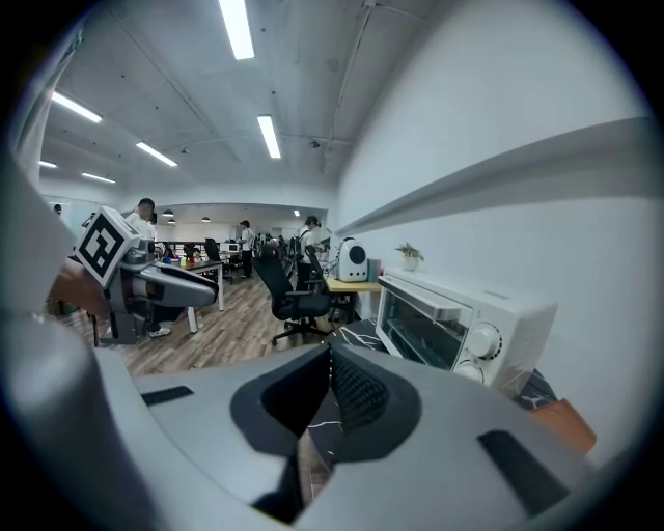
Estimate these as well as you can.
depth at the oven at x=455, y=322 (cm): 22.7
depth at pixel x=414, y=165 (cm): 93.3
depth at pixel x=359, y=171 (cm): 217.5
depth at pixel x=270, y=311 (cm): 234.0
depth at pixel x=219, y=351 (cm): 123.0
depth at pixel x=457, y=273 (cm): 76.2
